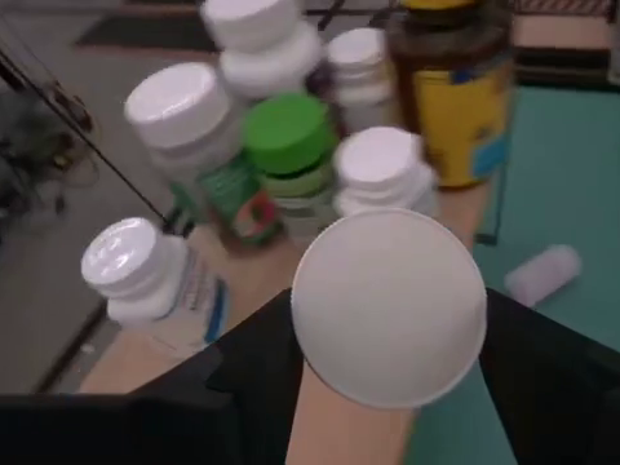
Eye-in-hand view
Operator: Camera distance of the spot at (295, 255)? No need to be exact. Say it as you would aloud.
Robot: twenty-eight centimetres
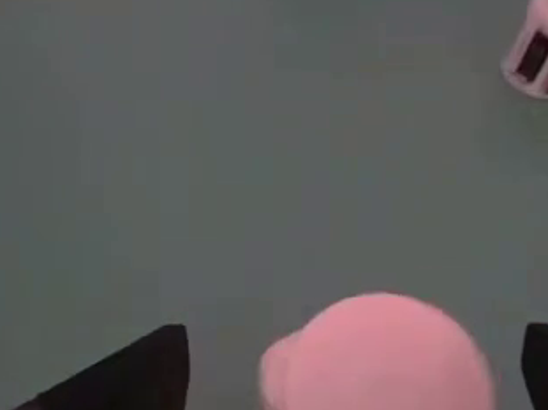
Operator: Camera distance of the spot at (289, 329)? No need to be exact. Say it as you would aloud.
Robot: nineteen centimetres
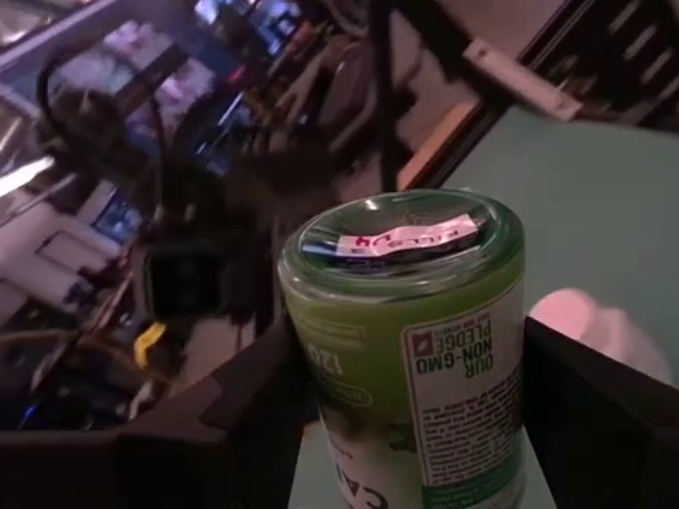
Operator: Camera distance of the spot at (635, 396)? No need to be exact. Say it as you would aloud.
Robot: six centimetres
